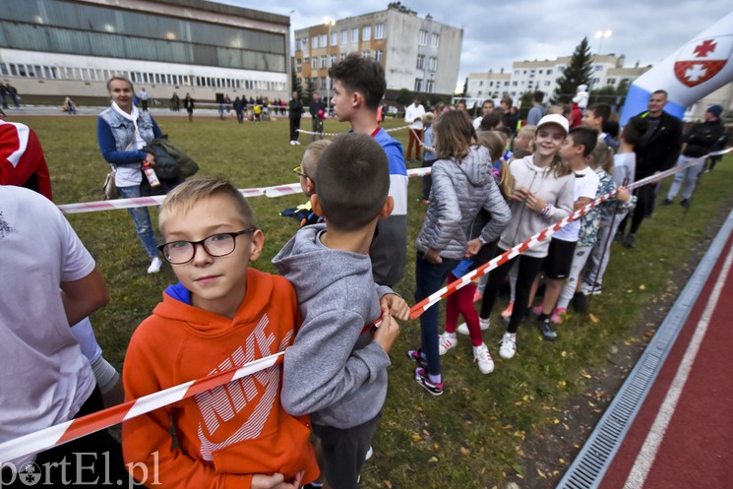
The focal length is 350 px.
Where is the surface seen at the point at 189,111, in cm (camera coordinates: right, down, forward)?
(-1289, -964, 2536)

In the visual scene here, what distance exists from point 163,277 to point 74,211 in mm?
1527

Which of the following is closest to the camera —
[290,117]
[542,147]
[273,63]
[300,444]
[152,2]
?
[300,444]

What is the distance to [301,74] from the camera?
7309cm

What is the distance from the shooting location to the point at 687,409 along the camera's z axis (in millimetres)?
3089

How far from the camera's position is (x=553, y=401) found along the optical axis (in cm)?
321

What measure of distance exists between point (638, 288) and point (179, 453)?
20.2 ft

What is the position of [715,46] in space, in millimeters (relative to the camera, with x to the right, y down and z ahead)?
(7496, -4243, 7669)

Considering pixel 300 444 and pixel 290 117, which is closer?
pixel 300 444

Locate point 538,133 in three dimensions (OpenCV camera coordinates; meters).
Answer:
(1.53, -0.99, 3.14)

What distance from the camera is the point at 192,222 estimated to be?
44.5 inches

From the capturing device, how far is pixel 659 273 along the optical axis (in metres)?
5.70

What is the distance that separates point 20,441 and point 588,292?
5.65m

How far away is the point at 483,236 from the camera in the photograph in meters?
3.05

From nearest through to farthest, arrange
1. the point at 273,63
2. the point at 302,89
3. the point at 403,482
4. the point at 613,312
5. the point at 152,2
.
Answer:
the point at 403,482 → the point at 613,312 → the point at 152,2 → the point at 273,63 → the point at 302,89

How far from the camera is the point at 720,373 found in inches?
140

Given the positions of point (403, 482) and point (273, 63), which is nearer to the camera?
point (403, 482)

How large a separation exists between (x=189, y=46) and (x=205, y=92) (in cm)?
621

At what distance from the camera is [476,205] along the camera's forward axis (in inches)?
112

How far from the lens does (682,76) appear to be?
8096mm

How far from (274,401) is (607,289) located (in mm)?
5431

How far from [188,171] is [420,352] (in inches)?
136
